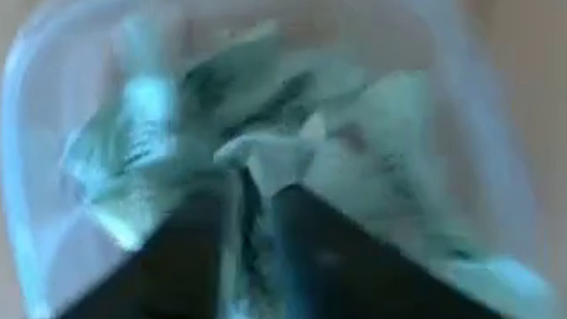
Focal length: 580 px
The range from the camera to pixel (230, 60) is 14.1 cm.
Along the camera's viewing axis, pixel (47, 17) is 14.0 cm out.
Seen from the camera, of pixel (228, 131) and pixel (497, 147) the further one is pixel (497, 147).
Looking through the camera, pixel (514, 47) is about 16.7 cm away.
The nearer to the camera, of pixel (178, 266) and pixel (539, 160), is pixel (178, 266).
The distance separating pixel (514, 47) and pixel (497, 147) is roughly 2.8 cm.
